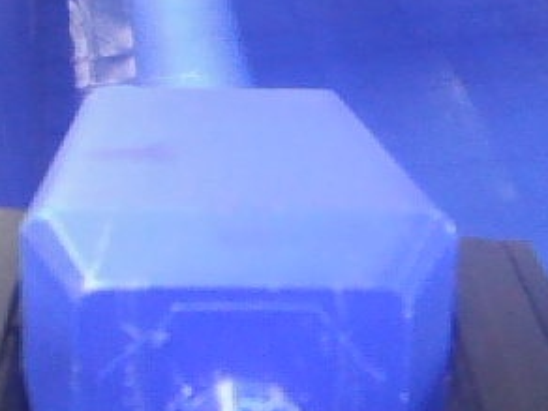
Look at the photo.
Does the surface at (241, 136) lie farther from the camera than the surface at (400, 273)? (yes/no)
Yes.
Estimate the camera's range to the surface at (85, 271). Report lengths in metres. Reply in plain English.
The camera's distance to the surface at (85, 271) comes out to 0.078 m.
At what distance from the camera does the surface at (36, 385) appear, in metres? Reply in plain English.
Along the camera's viewing axis, the surface at (36, 385) is 0.090 m out.
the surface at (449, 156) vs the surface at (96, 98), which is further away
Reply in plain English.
Of the two, the surface at (449, 156) and the surface at (96, 98), the farther is the surface at (449, 156).
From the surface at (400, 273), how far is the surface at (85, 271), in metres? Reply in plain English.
From the surface at (400, 273) to the surface at (85, 271) it is 0.027 m.
